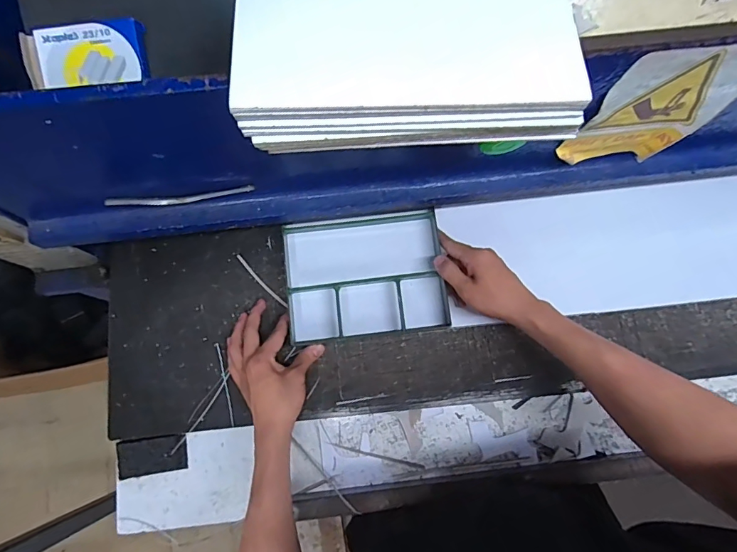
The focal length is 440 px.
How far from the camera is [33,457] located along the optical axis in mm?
1480

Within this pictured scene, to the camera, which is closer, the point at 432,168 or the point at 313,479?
the point at 432,168

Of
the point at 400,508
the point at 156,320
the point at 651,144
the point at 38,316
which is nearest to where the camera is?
the point at 651,144

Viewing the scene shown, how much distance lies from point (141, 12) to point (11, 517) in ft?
5.689

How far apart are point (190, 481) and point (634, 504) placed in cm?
54.1

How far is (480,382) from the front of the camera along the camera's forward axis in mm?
576

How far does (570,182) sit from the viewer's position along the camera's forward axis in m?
0.496

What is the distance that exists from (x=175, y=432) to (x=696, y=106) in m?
0.671

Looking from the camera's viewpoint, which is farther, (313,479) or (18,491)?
(18,491)

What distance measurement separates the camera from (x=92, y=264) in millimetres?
613

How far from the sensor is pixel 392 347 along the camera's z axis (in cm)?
58.3

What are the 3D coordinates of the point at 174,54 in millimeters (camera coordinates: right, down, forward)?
(-153, -175, 349)

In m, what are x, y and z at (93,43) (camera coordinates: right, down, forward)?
(-0.206, -0.174, 0.331)

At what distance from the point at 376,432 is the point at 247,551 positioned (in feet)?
0.708

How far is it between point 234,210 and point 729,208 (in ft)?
3.771

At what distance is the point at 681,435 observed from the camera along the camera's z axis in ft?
1.290

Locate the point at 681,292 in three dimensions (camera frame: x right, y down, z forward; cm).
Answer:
(89.4, 4.6, 126.2)

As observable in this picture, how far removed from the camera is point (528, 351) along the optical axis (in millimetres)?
584

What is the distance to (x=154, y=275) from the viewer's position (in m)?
0.610

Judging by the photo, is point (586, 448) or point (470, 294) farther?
point (586, 448)

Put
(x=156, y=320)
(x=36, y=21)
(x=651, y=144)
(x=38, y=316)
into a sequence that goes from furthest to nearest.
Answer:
(x=38, y=316) → (x=156, y=320) → (x=651, y=144) → (x=36, y=21)

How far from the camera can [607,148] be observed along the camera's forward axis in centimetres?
46.4

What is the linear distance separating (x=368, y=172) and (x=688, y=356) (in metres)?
0.483
